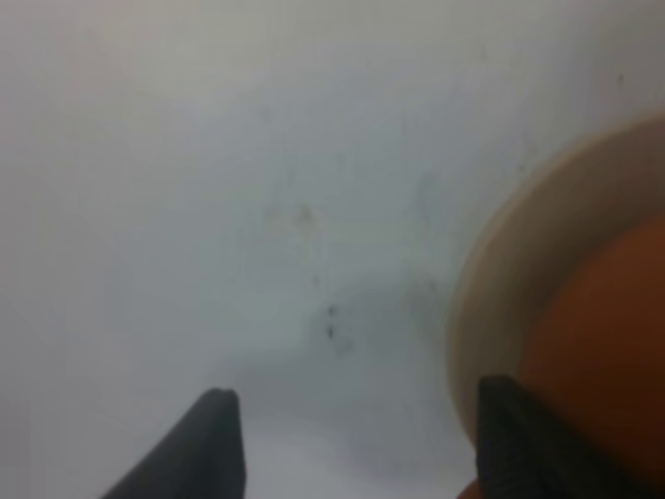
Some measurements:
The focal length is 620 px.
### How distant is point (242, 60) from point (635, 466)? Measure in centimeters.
10.5 cm

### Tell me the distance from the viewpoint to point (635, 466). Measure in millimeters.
92 mm

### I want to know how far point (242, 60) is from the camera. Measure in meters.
0.135 m

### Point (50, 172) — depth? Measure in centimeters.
14.5 cm

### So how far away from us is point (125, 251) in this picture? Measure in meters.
0.148 m

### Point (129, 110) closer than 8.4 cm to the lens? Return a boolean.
false

